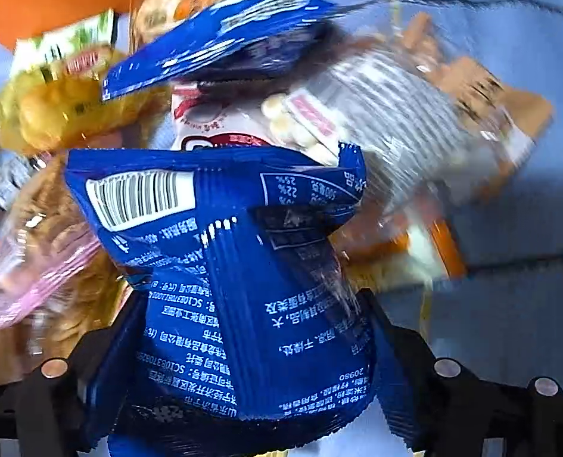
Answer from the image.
how far apart the blue snack packet at [245, 271] and the surface at [386, 95]
(in inches)
=> 3.3 inches.
please estimate depth for the blue snack packet at [245, 271]
(in inches)
=> 3.3 inches.
How far off is the surface at [81, 297] from whoever took this picture (inches)?
=> 6.4 inches.
